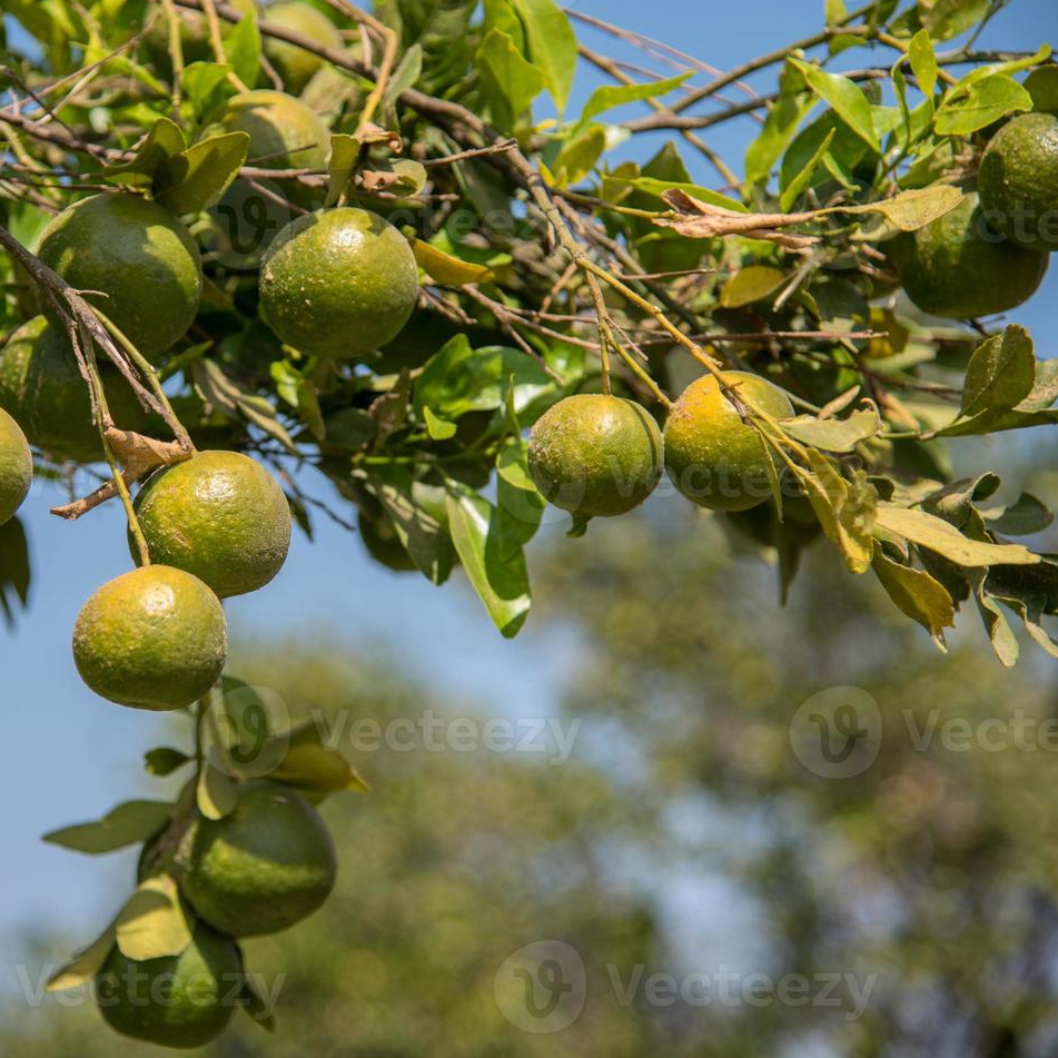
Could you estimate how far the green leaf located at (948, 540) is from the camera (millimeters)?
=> I'd estimate 787 mm.
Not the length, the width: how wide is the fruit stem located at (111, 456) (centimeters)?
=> My estimate is 0.4 cm.
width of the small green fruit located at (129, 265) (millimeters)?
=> 70 mm, roughly.
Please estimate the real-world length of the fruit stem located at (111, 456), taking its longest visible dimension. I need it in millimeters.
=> Somewhere around 92 mm.
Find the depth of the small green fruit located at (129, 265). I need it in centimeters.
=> Roughly 83.0 cm.
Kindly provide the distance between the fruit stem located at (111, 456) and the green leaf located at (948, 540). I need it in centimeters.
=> Roughly 32.9 cm.
